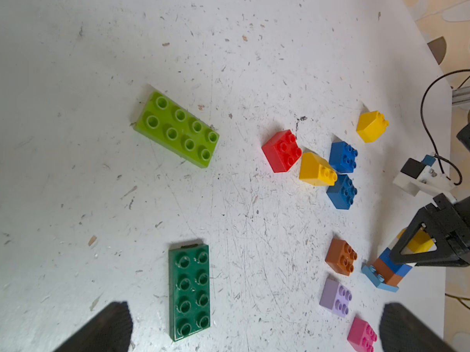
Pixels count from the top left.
Sweeping your eyes across this photo in one direction, from which side, left or right, should you start so that the small red lego brick at [281, 151] is seen before the lime brick at [167, 125]?
Right
If a laser pointer held at the small red lego brick at [281, 151] put its dot on the lime brick at [167, 125], in which direction across the image was it shining, left or right?
Left
